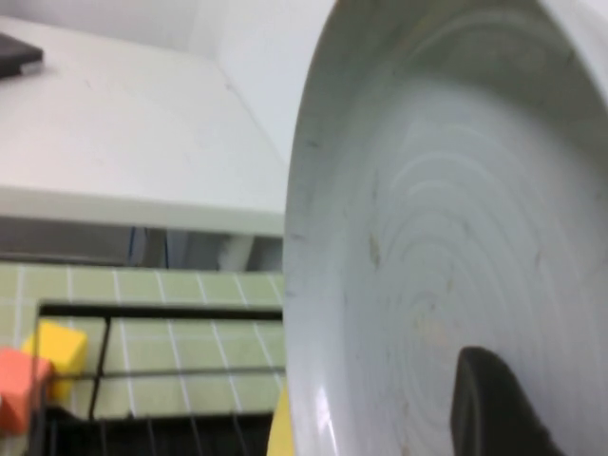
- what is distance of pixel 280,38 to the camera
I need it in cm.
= 81.6
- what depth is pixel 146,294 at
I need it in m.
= 0.539
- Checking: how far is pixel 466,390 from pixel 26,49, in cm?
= 85.3
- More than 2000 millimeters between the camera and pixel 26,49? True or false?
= False
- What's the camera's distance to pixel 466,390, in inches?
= 4.1
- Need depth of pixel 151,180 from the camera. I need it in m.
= 0.640
